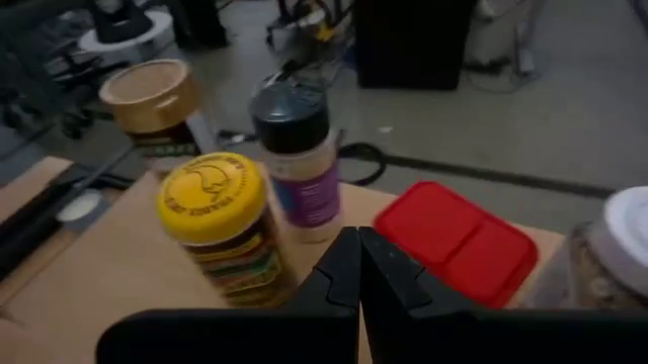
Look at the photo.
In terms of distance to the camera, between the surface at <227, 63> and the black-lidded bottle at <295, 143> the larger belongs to the surface at <227, 63>.
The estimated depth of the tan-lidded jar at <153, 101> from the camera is 0.2 m.
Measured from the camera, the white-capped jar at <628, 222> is 0.1 m away.
